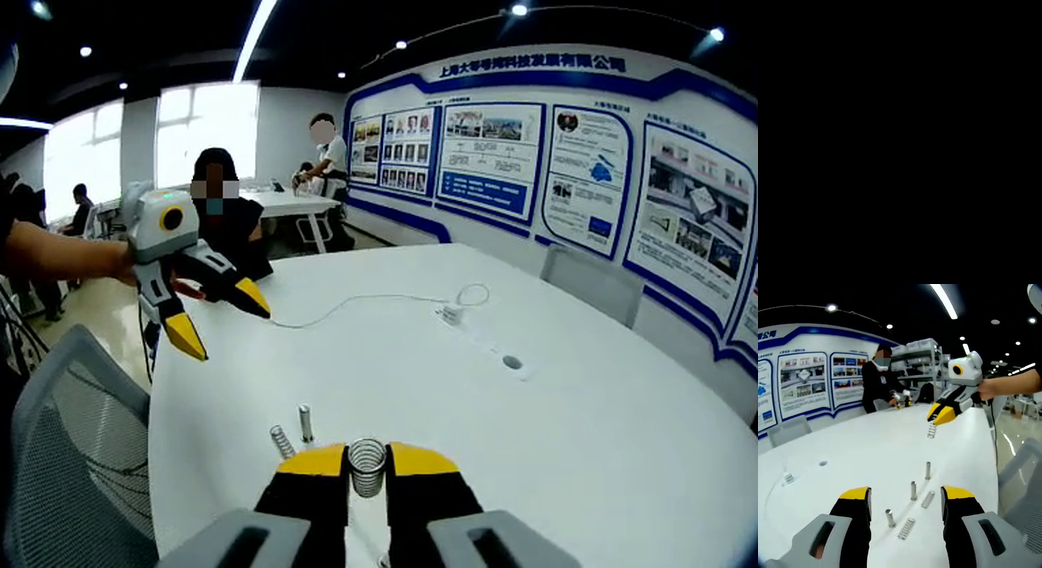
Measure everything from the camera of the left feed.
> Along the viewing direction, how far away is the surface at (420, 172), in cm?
Somewhere near 312.8 cm.
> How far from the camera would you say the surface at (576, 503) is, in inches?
I'd say 8.1 in.
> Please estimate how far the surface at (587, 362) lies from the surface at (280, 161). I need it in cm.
Around 473.4 cm.
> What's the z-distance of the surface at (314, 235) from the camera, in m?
The depth is 2.320 m.
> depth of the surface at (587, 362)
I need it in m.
The depth is 0.491 m.
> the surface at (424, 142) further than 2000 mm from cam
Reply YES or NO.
YES
